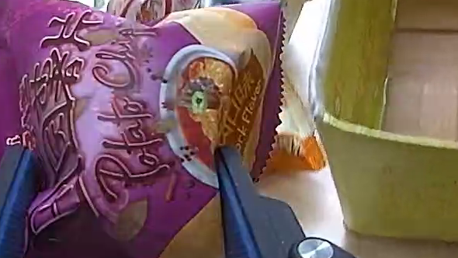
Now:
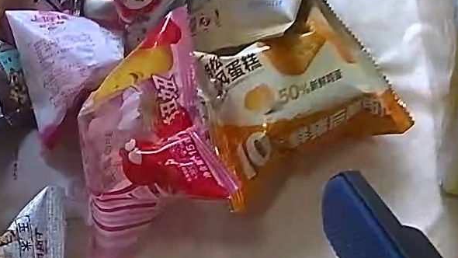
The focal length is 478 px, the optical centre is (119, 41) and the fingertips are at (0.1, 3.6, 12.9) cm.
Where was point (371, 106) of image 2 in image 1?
[286, 145]
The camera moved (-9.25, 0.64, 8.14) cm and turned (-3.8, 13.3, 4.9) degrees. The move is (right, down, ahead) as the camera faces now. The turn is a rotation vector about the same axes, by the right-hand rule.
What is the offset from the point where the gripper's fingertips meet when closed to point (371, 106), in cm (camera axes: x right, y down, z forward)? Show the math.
Same point in image 1: (286, 145)
Lens distortion: too large to triangulate
Depth ≈ 22.6 cm
Right of the camera ≈ 13.3 cm
Down from the camera ≈ 3.5 cm
Offset = (right, down, depth) - fingertips = (13.3, 3.5, 22.6) - (0.1, 3.6, 12.9) = (13.2, -0.1, 9.7) cm
Between the fingers? no
